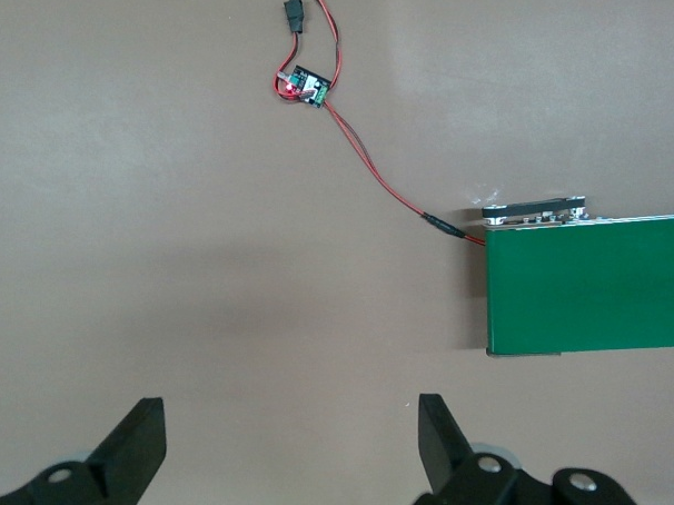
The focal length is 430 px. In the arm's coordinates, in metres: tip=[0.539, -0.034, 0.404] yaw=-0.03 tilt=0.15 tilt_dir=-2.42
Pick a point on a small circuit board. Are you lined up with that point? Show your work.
Small circuit board: at (304, 81)
Going straight down, the gripper lands at: (349, 230)
Gap right in the picture: about -0.053 m
Gap up in the picture: about 0.187 m
Picture right, in the arm's axes = (cos(yaw), sin(yaw)) = (cos(-0.03), sin(-0.03)) = (1.000, -0.030)
Picture up, in the arm's axes = (-sin(yaw), cos(yaw)) = (0.030, 1.000)
Move = gap right * picture right + gap up * picture up = -0.053 * (1.000, -0.030) + 0.187 * (0.030, 1.000) = (-0.047, 0.189) m
Goal = tip + move = (0.539, -0.034) + (-0.047, 0.189) = (0.492, 0.155) m
Length of the move = sqrt((-0.047)^2 + 0.189^2) = 0.195 m
Lined up (within 0.02 m)? 0.195 >= 0.02, so no
